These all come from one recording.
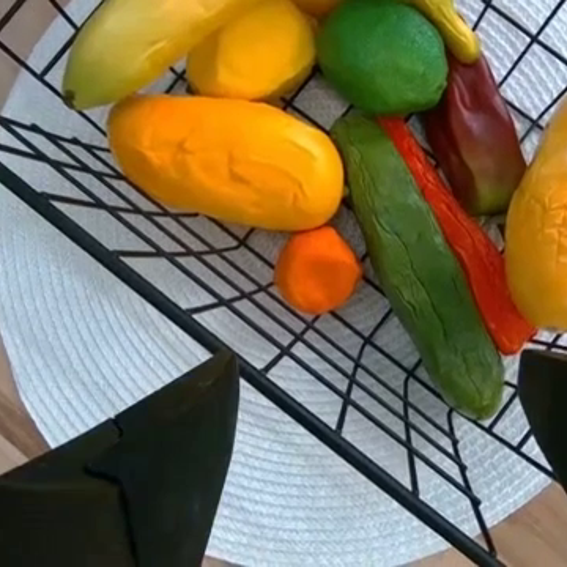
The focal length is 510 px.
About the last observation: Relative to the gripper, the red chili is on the right.
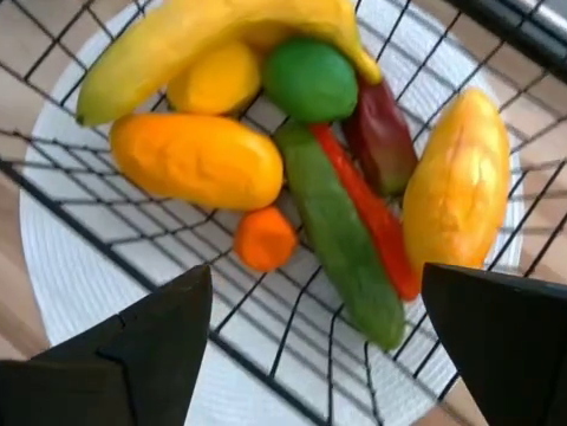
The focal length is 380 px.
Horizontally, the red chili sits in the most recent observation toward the right.
